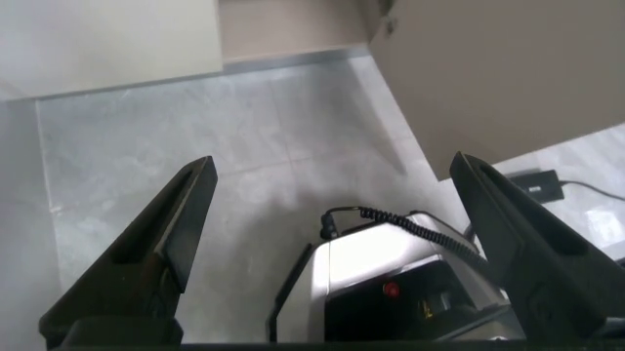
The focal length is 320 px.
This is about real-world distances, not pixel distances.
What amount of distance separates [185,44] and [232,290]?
0.440 m

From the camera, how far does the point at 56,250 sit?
586 millimetres

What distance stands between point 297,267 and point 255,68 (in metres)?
0.408

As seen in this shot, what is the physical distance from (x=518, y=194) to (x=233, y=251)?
565 millimetres

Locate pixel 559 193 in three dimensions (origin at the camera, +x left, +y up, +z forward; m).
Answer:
(-0.607, -0.031, 0.778)

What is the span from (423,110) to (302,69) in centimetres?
28.5

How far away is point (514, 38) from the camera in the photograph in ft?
1.244

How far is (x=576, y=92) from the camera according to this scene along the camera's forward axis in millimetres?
346

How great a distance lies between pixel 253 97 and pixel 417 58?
334 millimetres

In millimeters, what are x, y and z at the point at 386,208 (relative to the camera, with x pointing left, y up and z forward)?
(-165, -60, 708)

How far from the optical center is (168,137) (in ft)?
2.099

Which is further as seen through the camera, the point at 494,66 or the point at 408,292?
the point at 408,292

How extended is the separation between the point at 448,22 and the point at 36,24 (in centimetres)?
50.6

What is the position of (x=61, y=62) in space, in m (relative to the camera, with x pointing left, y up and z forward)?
(0.329, 0.155, 0.416)

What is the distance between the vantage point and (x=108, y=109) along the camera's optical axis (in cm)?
61.6

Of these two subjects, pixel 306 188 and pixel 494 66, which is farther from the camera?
pixel 306 188

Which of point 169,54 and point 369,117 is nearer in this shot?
point 169,54

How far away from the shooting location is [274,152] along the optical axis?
67.3 centimetres

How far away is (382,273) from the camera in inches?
22.54

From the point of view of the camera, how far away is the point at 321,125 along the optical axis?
0.701 meters

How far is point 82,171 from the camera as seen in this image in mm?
604
